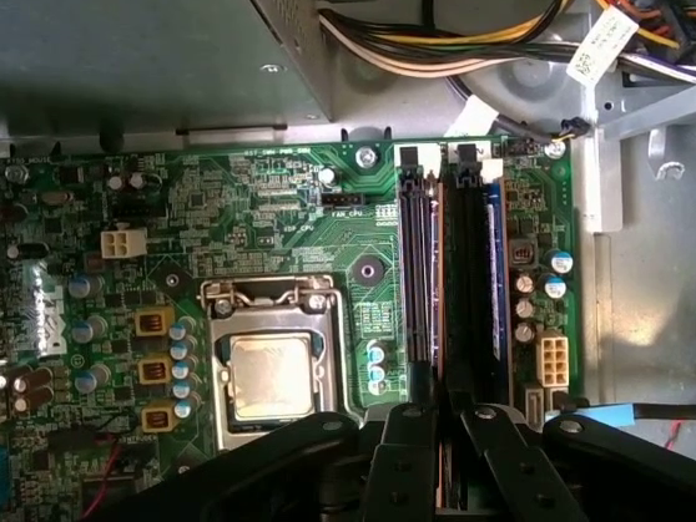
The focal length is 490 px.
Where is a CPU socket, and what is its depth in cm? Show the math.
Pixel: (278, 366)
Opposite edges: (212, 366), (340, 351)
Size in pixels = sqrt((340 - 212)^2 + (366 - 351)^2) = 129 px
Physical size ≈ 4.8 cm
Distance from the camera = focal length * physical size / size in pixels = 490 * 4.8 / 129 = 18.2 cm
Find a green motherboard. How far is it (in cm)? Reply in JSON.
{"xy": [201, 298], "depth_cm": 18.6}
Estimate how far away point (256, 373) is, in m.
0.184
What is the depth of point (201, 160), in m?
0.187
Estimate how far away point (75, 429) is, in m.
0.189
